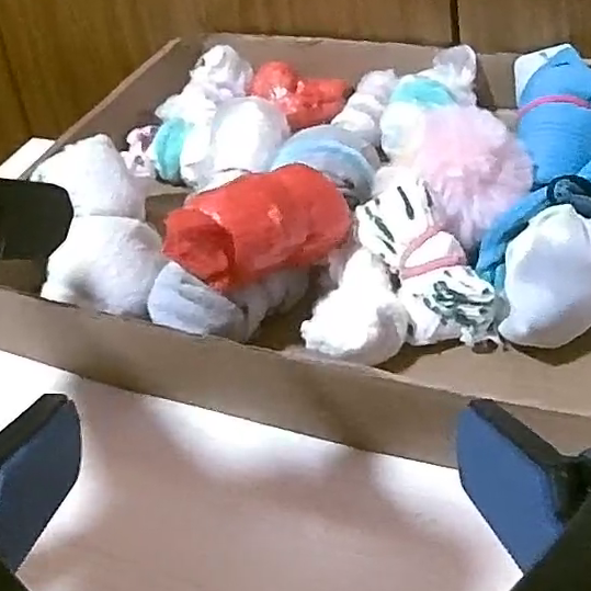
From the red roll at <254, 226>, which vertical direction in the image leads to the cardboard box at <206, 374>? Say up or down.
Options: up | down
down
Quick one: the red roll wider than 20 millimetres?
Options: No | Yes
Yes
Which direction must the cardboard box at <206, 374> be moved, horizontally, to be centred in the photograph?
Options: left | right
right
